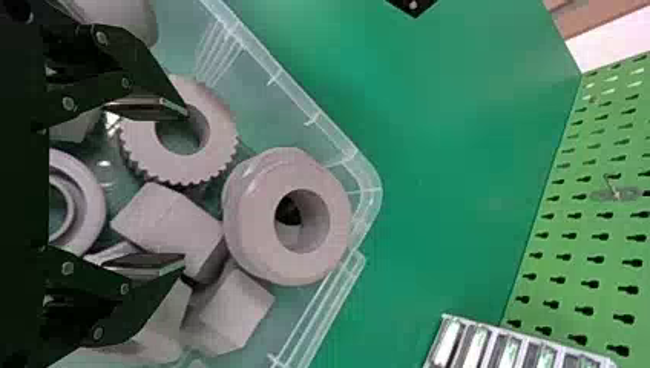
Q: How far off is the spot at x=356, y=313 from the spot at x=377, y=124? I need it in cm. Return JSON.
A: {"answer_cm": 28.4}
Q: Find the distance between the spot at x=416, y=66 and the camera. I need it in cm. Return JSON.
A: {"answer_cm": 58.3}
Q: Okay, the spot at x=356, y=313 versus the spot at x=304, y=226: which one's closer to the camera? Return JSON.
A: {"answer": "spot at x=304, y=226"}
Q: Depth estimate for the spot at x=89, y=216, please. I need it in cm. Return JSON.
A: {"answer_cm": 26.2}
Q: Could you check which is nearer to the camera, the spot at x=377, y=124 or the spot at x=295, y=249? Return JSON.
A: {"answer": "spot at x=295, y=249"}
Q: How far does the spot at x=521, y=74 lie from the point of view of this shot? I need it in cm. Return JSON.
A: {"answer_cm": 76.3}
